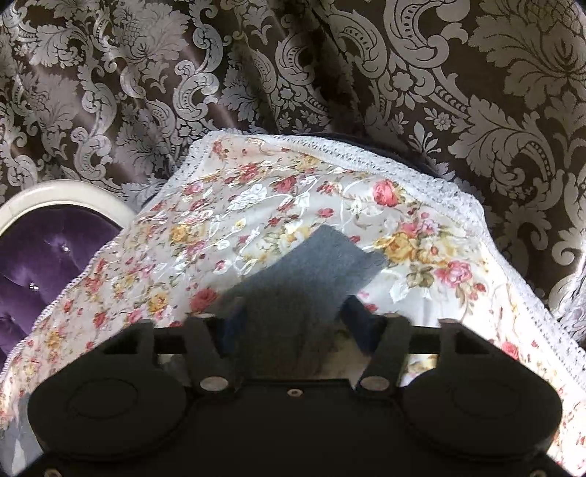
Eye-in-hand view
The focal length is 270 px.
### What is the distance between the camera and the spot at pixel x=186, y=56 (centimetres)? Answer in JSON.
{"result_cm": 31.5}

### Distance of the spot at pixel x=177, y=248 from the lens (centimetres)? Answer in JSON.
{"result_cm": 25.1}

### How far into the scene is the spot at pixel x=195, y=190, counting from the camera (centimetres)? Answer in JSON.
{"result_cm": 33.2}

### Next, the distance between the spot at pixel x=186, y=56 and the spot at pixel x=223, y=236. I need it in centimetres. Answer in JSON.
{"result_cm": 29.8}

